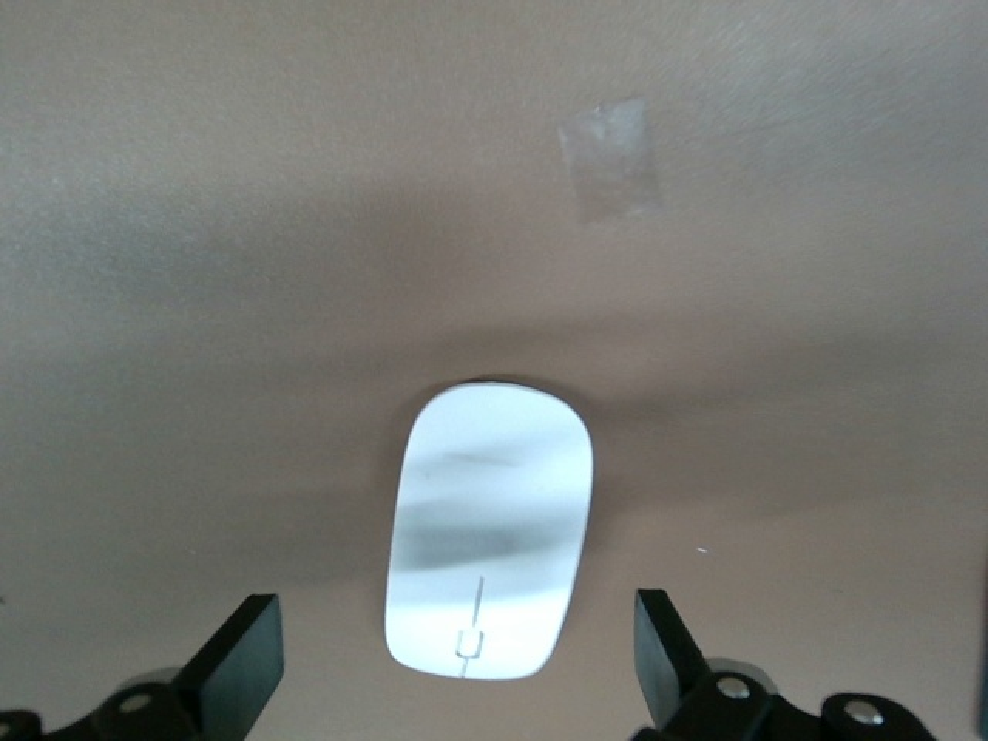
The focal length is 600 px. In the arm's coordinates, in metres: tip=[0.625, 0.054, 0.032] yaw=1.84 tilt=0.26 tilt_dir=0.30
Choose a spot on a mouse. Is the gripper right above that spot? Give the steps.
Mouse: at (496, 482)
Spot straight below the gripper: (465, 538)
Gap right in the picture ≈ 0.010 m
Gap up in the picture ≈ 0.020 m
Picture right, in the arm's axes = (cos(yaw), sin(yaw)) = (cos(1.84), sin(1.84)) = (-0.266, 0.964)
Picture up, in the arm's axes = (-sin(yaw), cos(yaw)) = (-0.964, -0.266)
Move = gap right * picture right + gap up * picture up = 0.010 * (-0.266, 0.964) + 0.020 * (-0.964, -0.266) = (-0.022, 0.004) m
Goal = tip + move = (0.625, 0.054) + (-0.022, 0.004) = (0.603, 0.058) m
Distance to move = sqrt((-0.022)^2 + 0.004^2) = 0.022 m
Lined up (within 0.02 m)? 0.022 >= 0.02, so no
